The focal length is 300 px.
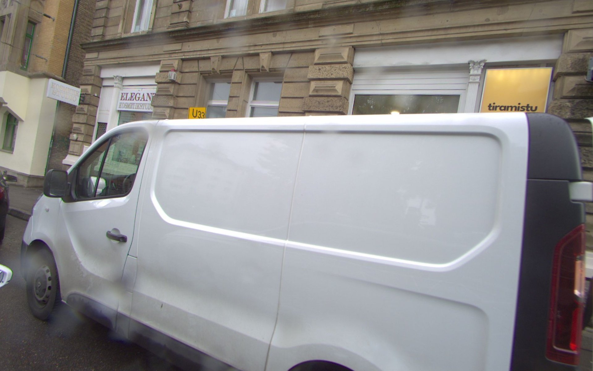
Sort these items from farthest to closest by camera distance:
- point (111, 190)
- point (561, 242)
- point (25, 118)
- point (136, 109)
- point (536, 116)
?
point (25, 118), point (136, 109), point (111, 190), point (536, 116), point (561, 242)

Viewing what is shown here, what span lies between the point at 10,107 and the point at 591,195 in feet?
59.8

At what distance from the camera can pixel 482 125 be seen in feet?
3.66

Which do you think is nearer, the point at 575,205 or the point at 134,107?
the point at 575,205

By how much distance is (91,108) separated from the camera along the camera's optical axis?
36.1 feet

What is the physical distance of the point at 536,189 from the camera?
1.14m

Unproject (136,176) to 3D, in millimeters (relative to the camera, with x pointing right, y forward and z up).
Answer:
(-1179, 2230, 118)

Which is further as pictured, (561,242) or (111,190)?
(111,190)

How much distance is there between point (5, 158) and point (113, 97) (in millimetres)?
8193

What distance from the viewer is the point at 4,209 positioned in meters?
4.99

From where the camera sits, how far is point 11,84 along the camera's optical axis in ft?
42.6

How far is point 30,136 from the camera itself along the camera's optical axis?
43.1 ft

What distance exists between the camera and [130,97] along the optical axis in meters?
10.2

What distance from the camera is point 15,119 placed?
48.3 feet

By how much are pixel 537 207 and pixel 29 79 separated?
1839 centimetres

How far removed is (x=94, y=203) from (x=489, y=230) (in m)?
2.78

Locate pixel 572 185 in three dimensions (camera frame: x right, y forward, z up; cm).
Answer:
(99, 110, 3)

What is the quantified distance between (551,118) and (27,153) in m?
17.4

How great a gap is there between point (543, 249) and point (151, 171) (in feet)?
7.44

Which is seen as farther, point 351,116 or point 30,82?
point 30,82

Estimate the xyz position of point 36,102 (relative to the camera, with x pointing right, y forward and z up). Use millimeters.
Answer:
(-11187, 13060, 3766)

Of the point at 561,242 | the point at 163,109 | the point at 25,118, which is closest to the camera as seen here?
the point at 561,242

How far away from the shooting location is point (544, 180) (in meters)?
1.13
